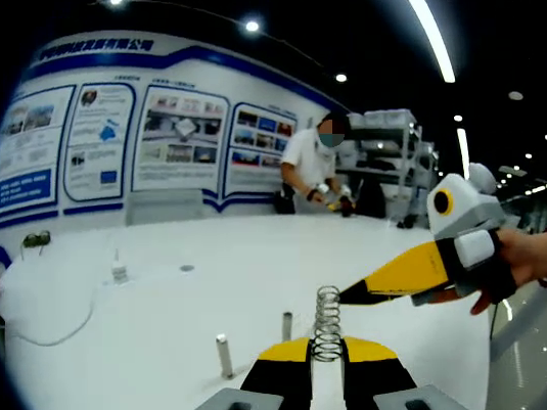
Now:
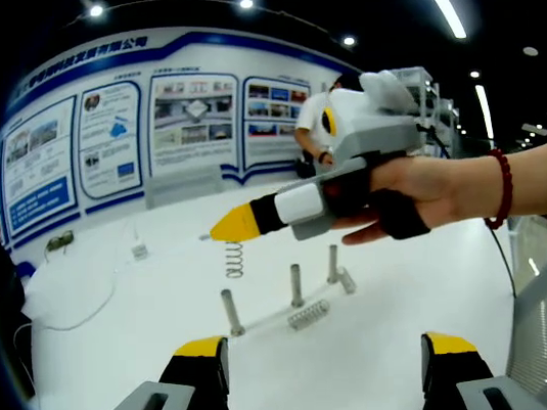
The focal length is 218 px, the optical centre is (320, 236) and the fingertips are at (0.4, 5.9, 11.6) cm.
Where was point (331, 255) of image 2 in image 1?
[318, 304]
